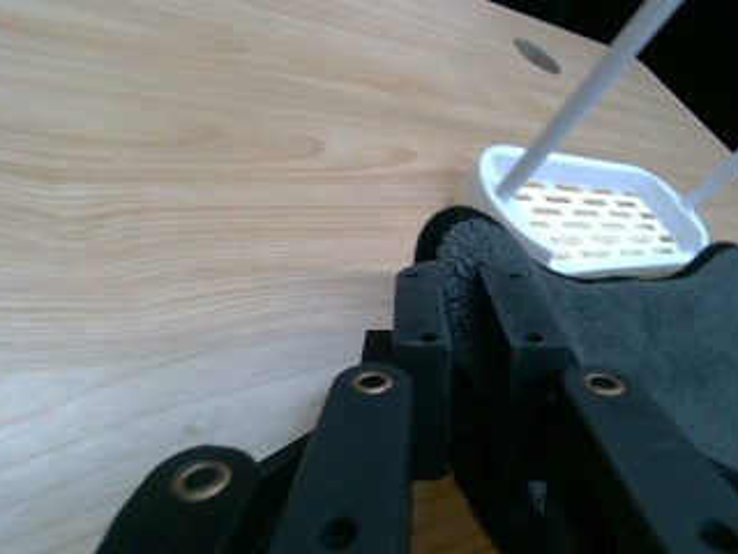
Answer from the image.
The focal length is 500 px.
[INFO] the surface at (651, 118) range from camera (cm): 46
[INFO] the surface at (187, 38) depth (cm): 23
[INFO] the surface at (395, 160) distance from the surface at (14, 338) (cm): 16
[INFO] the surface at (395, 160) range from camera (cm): 23
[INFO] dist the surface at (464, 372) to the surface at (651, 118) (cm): 48
